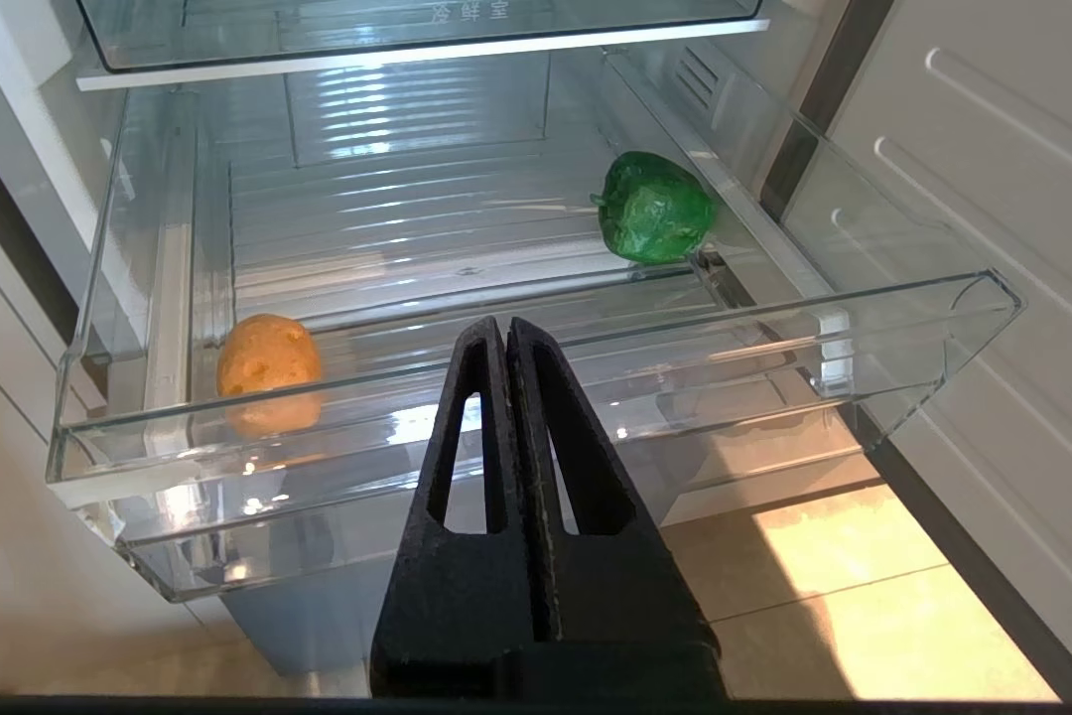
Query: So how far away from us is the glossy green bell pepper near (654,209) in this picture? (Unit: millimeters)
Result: 459 mm
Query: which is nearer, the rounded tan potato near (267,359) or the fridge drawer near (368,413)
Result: The fridge drawer
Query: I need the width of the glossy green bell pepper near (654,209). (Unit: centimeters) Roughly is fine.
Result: 9 cm
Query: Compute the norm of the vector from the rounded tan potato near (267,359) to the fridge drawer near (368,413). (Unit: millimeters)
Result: 122 mm
